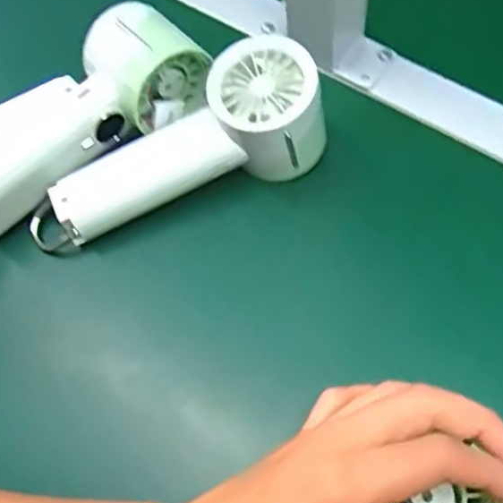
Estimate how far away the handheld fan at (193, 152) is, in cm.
37.1
